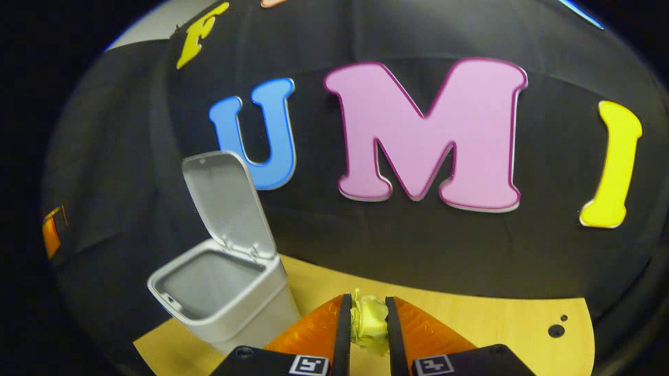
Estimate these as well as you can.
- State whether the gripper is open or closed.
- Closed on a yellow item
- Looking at this photo, would you say the bin at pixel (223,294) is nearer to the camera than the spot at pixel (369,322)?
- No.
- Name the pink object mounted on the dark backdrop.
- A letter M
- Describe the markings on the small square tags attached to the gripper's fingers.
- The tags have black-and-white blocky patterns like fiducial markers.
- At what distance from the camera does the counter at pixel (502,336) appear?
- 26.8 centimetres.
- Along the viewing direction, how far away is point (422,190)?
- 37.7 centimetres.
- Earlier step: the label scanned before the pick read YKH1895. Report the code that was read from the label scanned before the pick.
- The label scanned before the pick read YKH1895.
